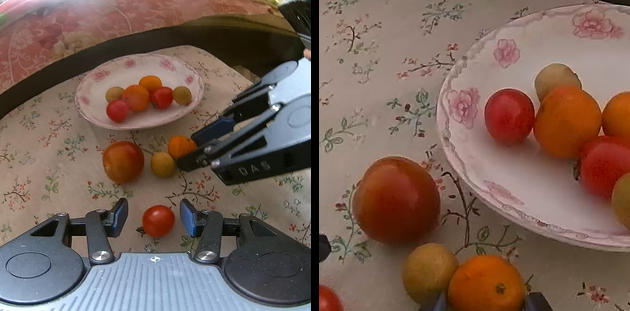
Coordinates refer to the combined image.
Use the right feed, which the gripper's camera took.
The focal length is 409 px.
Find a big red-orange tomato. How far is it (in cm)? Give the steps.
Position in the image: (396, 199)
Endpoints: (396, 156), (396, 245)
Apparent size = 245 - 156 = 89 px
Physical size ≈ 4.2 cm
Depth = focal length · physical size / apparent size = 409 · 4.2 / 89 = 19.3 cm
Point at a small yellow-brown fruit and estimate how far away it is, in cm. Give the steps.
Position in the image: (429, 272)
Endpoints: (403, 286), (453, 255)
Apparent size = √((453 - 403)² + (286 - 255)²) = 59 px
Physical size ≈ 2.6 cm
Depth = focal length · physical size / apparent size = 409 · 2.6 / 59 = 18.0 cm
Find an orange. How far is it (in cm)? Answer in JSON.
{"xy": [486, 293], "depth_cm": 16.0}
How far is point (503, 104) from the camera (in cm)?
20.5
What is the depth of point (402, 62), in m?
0.298
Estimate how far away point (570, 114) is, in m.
0.190
